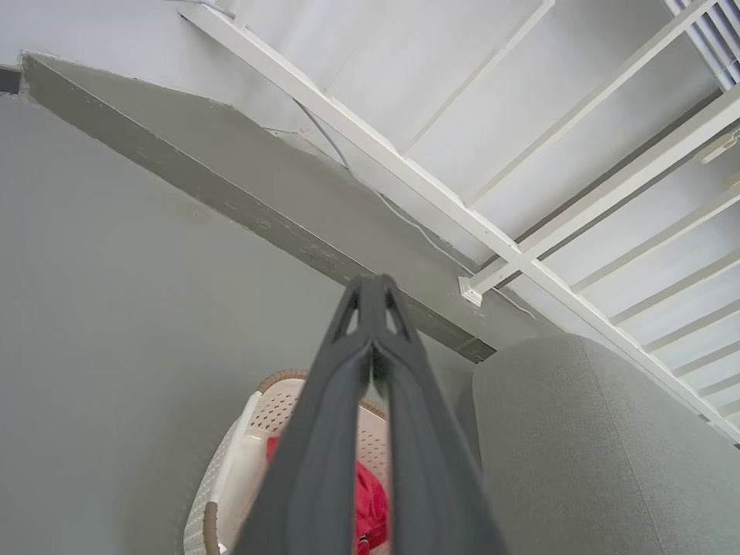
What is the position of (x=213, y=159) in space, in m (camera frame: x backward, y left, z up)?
(-0.676, 0.288, 0.219)

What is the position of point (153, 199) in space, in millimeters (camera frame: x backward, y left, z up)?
(-630, 375, 136)

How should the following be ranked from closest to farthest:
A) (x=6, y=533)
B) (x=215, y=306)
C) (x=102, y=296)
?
(x=6, y=533)
(x=102, y=296)
(x=215, y=306)

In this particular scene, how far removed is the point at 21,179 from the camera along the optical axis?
49.8 cm

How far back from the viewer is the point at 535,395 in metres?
0.612

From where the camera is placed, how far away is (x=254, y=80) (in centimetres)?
79.0

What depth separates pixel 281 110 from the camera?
2.879 ft

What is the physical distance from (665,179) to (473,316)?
602mm

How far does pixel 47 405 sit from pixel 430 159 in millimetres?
943

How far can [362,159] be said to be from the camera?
0.989 metres

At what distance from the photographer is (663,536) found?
423 mm

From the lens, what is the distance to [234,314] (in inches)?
23.96

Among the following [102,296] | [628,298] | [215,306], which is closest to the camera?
[102,296]

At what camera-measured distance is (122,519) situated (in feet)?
1.235

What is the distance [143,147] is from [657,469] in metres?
0.911

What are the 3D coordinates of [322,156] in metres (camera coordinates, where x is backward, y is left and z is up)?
(-0.944, 0.121, 0.307)

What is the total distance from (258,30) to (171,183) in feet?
1.115

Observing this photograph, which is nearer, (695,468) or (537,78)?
(695,468)

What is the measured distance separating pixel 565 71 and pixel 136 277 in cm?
98.9

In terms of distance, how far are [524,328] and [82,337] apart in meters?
1.062

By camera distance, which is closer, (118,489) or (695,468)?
(118,489)

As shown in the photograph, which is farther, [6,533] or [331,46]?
[331,46]

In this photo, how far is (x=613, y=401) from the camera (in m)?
0.555
